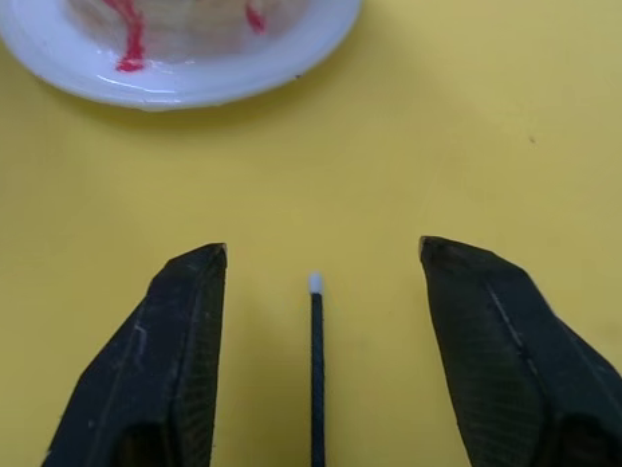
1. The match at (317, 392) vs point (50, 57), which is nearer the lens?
the match at (317, 392)
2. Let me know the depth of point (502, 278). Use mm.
77 mm
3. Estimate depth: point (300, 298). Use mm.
119 mm
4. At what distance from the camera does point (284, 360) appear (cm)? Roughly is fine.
11 cm
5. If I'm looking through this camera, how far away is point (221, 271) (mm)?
92 mm
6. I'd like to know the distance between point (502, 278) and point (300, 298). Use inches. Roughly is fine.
2 in
